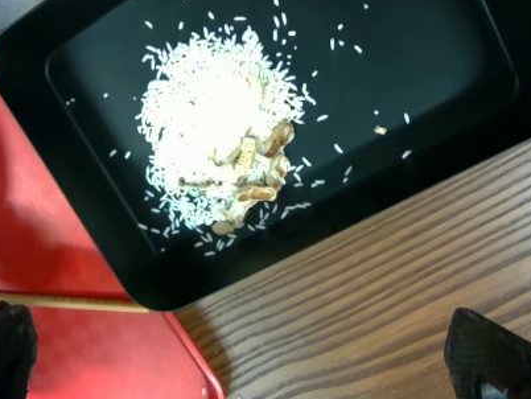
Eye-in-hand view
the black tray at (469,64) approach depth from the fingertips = 17.6 cm
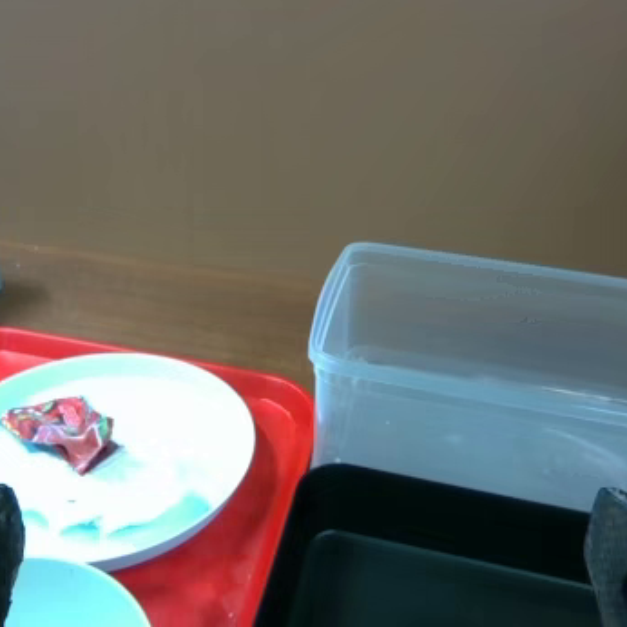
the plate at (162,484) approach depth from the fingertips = 19.6 cm
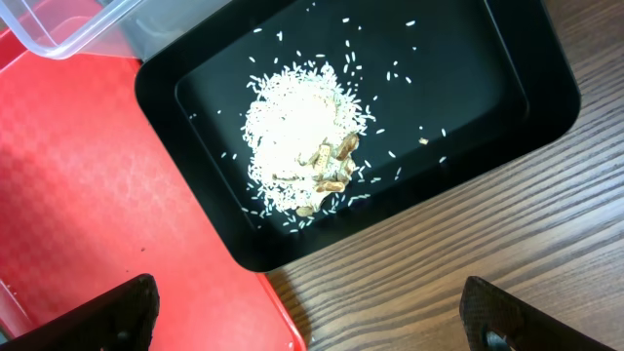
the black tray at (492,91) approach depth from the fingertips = 17.4 cm
